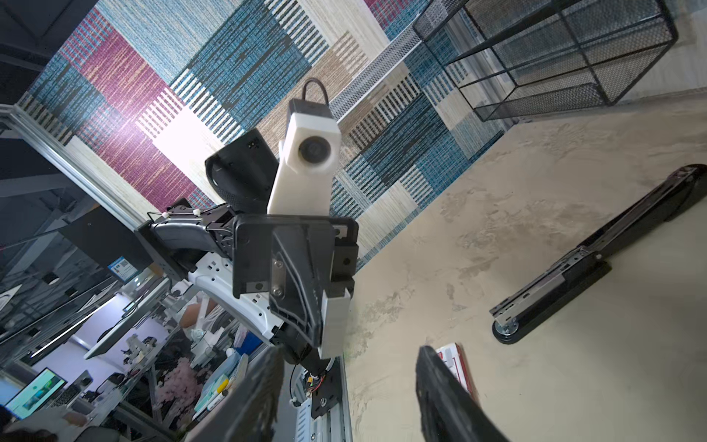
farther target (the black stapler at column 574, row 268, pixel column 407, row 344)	pixel column 407, row 344
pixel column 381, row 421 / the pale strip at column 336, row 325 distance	33.5 centimetres
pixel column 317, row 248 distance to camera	17.3 centimetres
